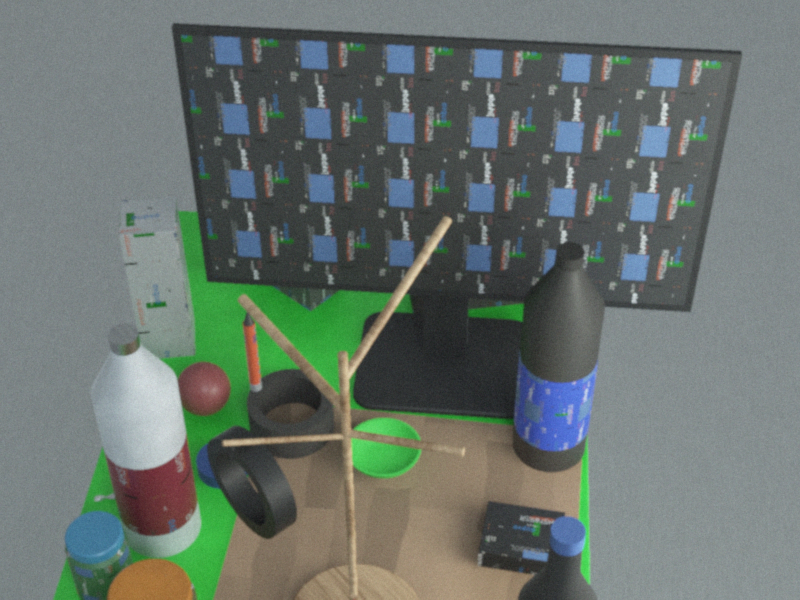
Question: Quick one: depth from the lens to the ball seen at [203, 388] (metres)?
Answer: 1.63 meters

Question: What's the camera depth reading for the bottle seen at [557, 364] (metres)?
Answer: 1.48 meters

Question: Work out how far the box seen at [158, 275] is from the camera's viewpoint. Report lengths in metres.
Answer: 1.65 meters

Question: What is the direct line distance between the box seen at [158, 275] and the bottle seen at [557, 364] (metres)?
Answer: 0.50 meters

